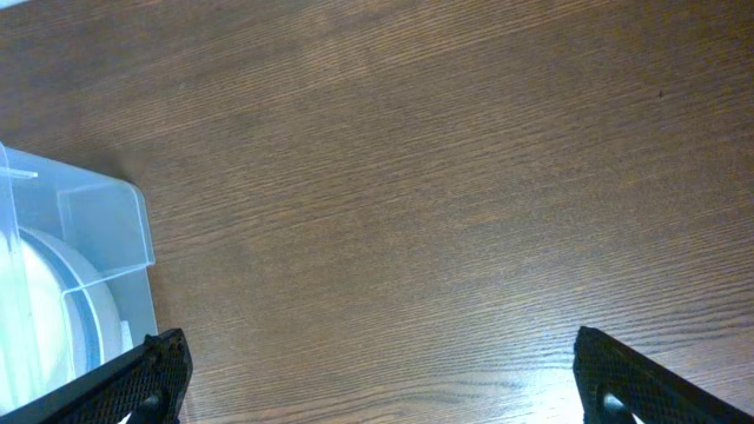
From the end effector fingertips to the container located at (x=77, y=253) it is 0.311 m.
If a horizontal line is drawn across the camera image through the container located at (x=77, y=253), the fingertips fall below it.
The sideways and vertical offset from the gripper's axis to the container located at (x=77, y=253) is 0.235 m left and 0.084 m down.
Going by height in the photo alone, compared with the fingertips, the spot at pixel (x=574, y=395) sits lower.
